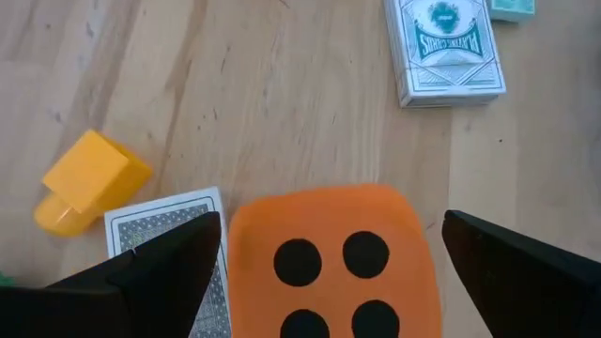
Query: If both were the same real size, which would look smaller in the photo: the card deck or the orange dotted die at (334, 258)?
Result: the card deck
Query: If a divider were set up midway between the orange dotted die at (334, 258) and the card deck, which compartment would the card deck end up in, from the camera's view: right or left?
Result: left
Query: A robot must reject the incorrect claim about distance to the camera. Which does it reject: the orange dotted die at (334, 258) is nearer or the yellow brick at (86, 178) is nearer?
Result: the yellow brick is nearer
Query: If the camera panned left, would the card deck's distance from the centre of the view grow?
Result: no
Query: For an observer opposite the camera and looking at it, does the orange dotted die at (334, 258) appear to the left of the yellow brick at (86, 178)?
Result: yes
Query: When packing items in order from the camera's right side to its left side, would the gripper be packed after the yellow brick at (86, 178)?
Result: no
